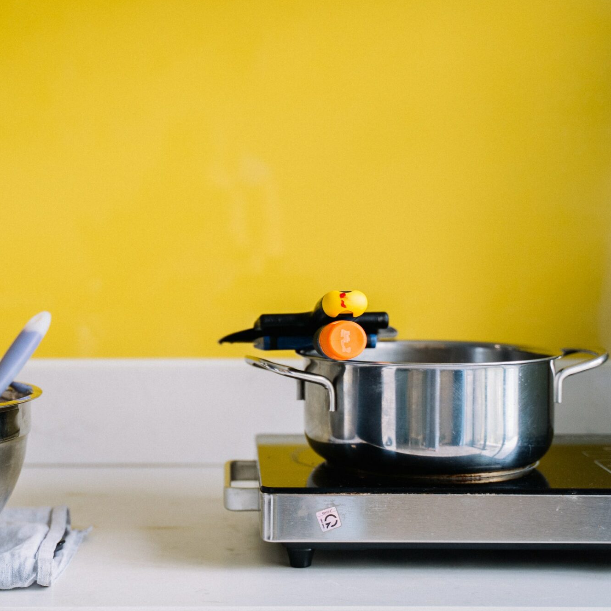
[INFO] the pot side handle at pixel (296, 374) z-depth: 85 cm
